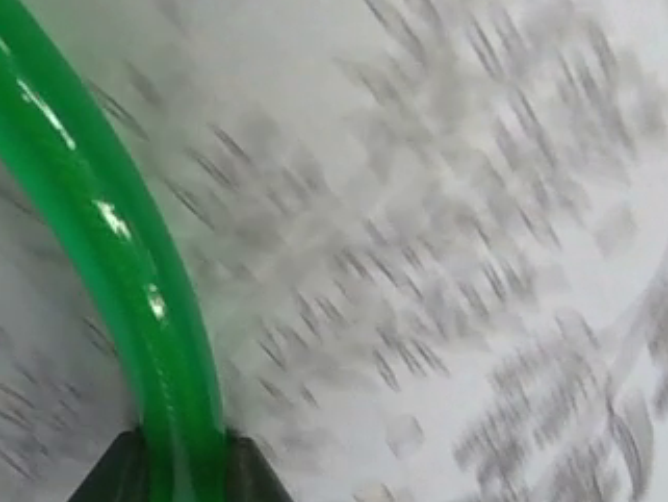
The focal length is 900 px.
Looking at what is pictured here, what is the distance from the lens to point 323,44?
106 millimetres

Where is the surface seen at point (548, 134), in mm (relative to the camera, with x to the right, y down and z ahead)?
(26, -14, 117)

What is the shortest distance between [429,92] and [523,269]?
0.105 ft

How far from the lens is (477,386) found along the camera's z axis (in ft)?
0.472

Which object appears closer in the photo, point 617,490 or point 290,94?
point 290,94

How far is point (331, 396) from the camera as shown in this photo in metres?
0.142

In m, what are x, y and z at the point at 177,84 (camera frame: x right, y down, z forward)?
(-0.019, -0.020, 0.107)

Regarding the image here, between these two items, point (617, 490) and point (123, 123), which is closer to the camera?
point (123, 123)

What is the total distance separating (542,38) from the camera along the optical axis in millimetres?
109

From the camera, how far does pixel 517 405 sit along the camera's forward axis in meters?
0.148

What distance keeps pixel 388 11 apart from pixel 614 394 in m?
0.076

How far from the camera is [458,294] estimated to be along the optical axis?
13.2 centimetres

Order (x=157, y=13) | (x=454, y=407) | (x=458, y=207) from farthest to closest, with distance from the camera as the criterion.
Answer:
1. (x=454, y=407)
2. (x=458, y=207)
3. (x=157, y=13)

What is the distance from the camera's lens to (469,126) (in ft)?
0.377

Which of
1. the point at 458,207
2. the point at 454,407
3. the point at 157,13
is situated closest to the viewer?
the point at 157,13

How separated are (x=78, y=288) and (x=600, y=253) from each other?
7.3 centimetres

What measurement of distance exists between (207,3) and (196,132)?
0.016 m

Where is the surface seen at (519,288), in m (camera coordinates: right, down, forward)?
(0.026, 0.006, 0.132)

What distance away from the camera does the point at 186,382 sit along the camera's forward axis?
125mm

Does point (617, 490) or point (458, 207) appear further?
point (617, 490)

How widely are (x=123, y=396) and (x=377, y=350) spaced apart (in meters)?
0.040

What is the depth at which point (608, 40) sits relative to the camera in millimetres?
110
